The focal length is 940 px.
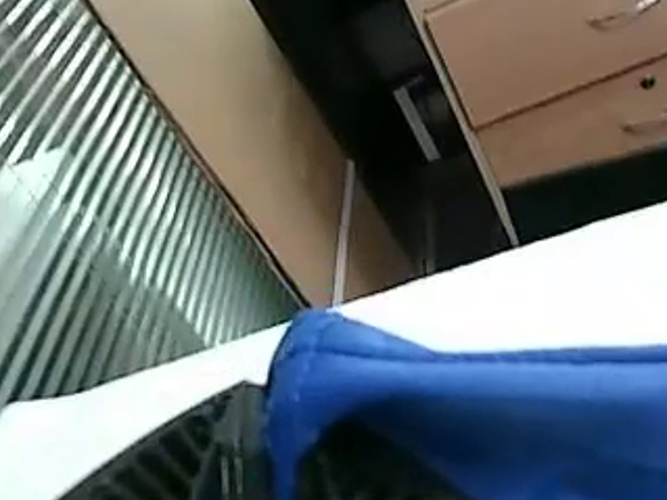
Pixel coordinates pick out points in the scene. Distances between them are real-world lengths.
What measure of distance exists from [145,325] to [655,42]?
99.1cm

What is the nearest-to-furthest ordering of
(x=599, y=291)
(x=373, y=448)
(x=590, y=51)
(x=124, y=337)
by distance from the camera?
1. (x=373, y=448)
2. (x=599, y=291)
3. (x=124, y=337)
4. (x=590, y=51)

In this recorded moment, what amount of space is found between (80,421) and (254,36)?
1.182 metres

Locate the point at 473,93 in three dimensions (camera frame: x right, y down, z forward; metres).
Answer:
(0.259, -0.290, 1.754)

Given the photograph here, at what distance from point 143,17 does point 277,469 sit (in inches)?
58.87

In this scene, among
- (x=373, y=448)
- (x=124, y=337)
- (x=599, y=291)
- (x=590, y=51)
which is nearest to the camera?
(x=373, y=448)

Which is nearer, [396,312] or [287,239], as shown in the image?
[396,312]

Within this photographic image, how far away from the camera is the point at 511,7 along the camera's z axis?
1641 millimetres

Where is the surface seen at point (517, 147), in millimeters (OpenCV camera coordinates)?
(353, -196, 1816)

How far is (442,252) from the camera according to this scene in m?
2.163

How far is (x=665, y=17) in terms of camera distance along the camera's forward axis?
1618 millimetres

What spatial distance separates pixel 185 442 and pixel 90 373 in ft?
3.774

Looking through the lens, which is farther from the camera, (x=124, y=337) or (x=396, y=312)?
(x=124, y=337)

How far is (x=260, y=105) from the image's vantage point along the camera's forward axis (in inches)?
70.06

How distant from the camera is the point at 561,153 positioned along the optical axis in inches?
71.14

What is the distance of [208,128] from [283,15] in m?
0.608

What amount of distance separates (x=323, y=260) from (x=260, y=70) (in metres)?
0.385

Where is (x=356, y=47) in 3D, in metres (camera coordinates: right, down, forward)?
(0.056, -0.495, 2.311)

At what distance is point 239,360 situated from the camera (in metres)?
0.683

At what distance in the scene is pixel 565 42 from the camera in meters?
1.671

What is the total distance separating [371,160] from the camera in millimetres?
2412

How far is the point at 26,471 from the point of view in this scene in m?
0.705
